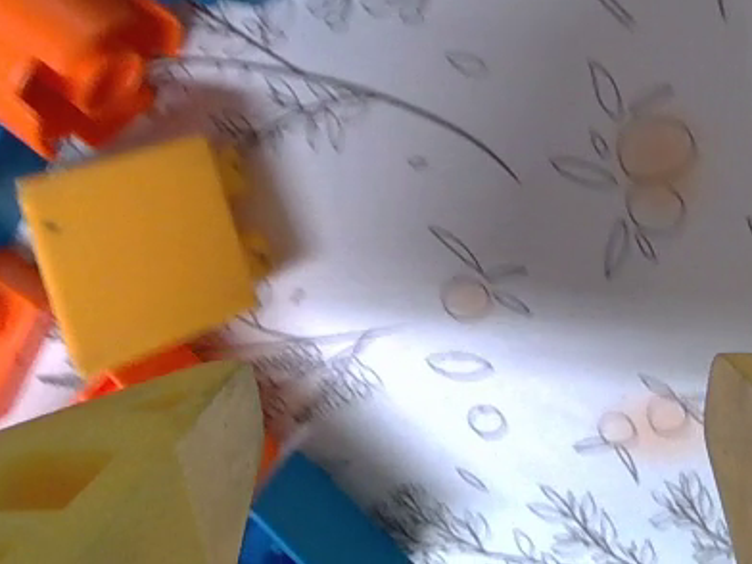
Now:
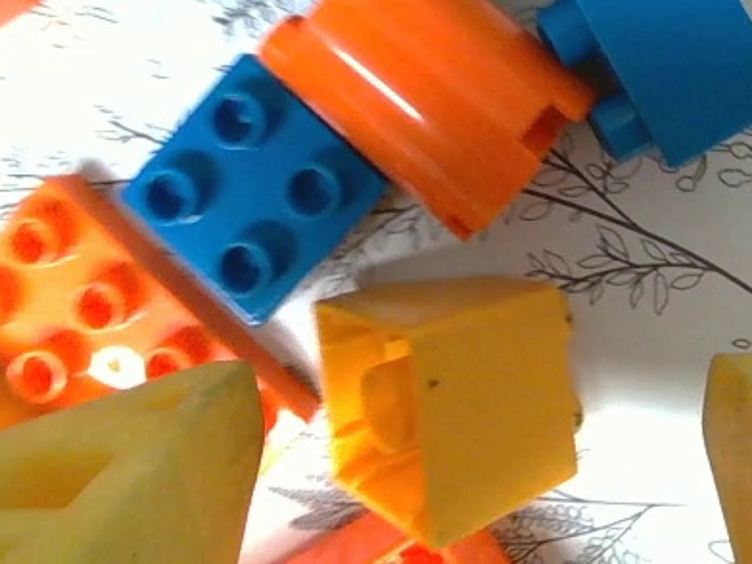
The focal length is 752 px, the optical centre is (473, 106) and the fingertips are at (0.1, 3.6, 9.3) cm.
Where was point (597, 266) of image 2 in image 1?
[272, 115]
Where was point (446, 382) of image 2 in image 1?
[71, 230]
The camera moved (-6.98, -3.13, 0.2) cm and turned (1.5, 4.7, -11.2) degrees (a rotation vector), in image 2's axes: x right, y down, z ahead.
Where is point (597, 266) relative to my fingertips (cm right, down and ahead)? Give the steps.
In image 1: (272, 115)
Lens distortion: small
Corrected for the turn = (272, 115) rotated by (-1.5, -4.7, 11.2) degrees = (205, 89)
Disparity in x = 205 - 597 = -392 px
Pixels from centre = 205 - 473 = -268 px
Depth = (focal length * move right - pixels from centre * move ahead) / disparity = (752 * (-6.98) - (-268) * 0.2) / (-392) = (-5248.96 - (-53.6)) / (-392) = -5195.36 / (-392) = 13.3 cm
Right of the camera = (x - centre x) * depth / focal length = (597 - 473) * 13.3 / 752 = 2.2 cm
Down from the camera = (y - centre y) * depth / focal length = (266 - 106) * 13.3 / 752 = 2.8 cm
From the fingertips = (right, down, depth) - fingertips = (2.2, 2.8, 13.3) - (0.1, 3.6, 9.3) = (2.1, -0.8, 4.0) cm
Is that point where the fingertips would close? no
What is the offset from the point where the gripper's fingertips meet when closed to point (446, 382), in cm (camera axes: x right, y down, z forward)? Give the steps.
In image 1: (71, 230)
Lens distortion: small
Corrected for the turn = (71, 230) rotated by (-1.5, -4.7, 11.2) degrees = (-33, 166)
Disparity in x = -33 - 446 = -479 px
Pixels from centre = -33 - 473 = -506 px
Depth = (focal length * move right - pixels from centre * move ahead) / disparity = (752 * (-6.98) - (-506) * 0.2) / (-479) = (-5248.96 - (-101.2)) / (-479) = -5147.76 / (-479) = 10.7 cm
Right of the camera = (x - centre x) * depth / focal length = (446 - 473) * 10.7 / 752 = -0.4 cm
Down from the camera = (y - centre y) * depth / focal length = (382 - 106) * 10.7 / 752 = 3.9 cm
From the fingertips = (right, down, depth) - fingertips = (-0.4, 3.9, 10.7) - (0.1, 3.6, 9.3) = (-0.5, 0.3, 1.4) cm
Is that point where the fingertips would close? maybe
